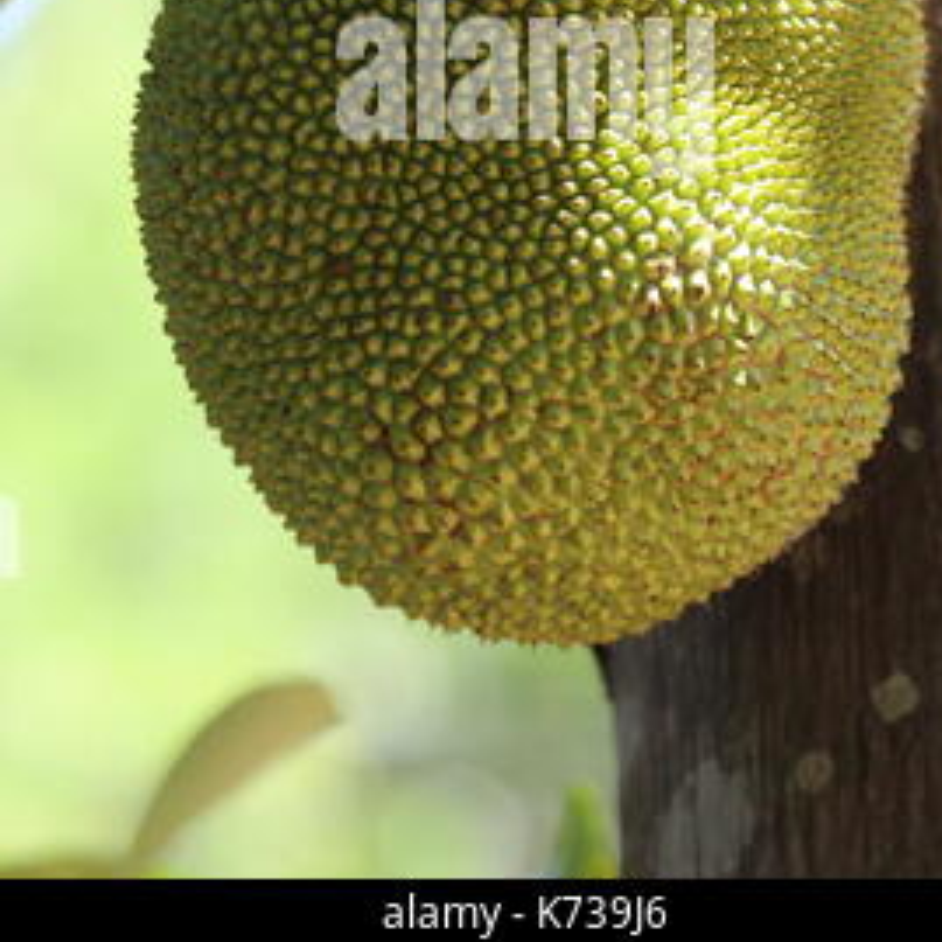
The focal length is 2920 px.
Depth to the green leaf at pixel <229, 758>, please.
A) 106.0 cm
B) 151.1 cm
A) 106.0 cm
